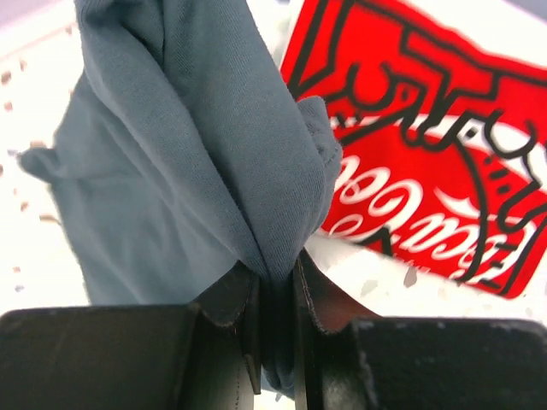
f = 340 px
Prompt: Guess how far the spot at (205,68) is from the lens.
Response: Approx. 128 millimetres

Prompt: Guess how far the spot at (303,216) is from the lens.
Response: Approx. 124 millimetres

Prompt: Guess how far the spot at (283,185) is from the lens.
Response: Approx. 122 millimetres

Prompt: Guess how far the spot at (342,253) is from the lens.
Response: Approx. 312 millimetres

Prompt: Guess how far the spot at (426,184) is from the lens.
Response: Approx. 264 millimetres

